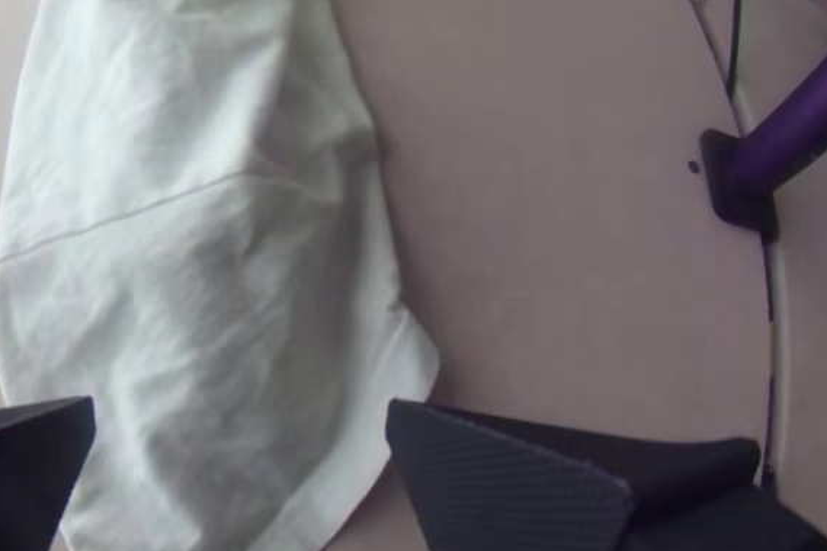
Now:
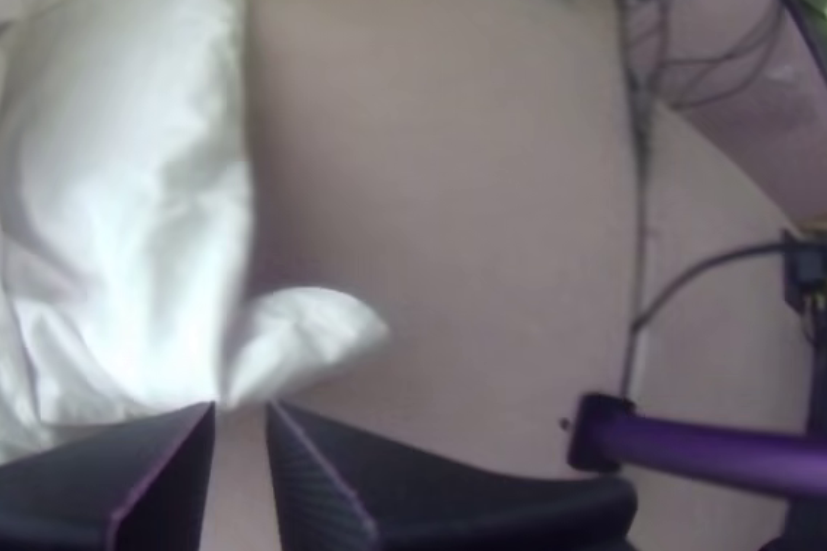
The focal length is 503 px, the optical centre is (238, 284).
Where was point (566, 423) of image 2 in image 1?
[695, 167]
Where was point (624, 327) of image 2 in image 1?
[718, 83]
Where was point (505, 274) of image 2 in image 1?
[561, 18]
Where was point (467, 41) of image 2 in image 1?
out of view
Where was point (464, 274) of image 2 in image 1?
[517, 18]
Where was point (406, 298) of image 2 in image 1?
[461, 39]
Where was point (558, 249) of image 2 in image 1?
[609, 2]
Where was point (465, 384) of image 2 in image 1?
[561, 115]
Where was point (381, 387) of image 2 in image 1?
[462, 119]
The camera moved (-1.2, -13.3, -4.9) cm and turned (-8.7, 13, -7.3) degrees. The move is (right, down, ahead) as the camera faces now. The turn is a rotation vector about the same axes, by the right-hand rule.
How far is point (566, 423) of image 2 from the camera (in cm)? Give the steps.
Same point in image 1: (695, 167)
Lens distortion: too large to triangulate
Depth ≈ 23.5 cm
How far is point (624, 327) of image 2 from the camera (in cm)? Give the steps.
Same point in image 1: (718, 83)
Lens distortion: too large to triangulate
Depth ≈ 24.3 cm
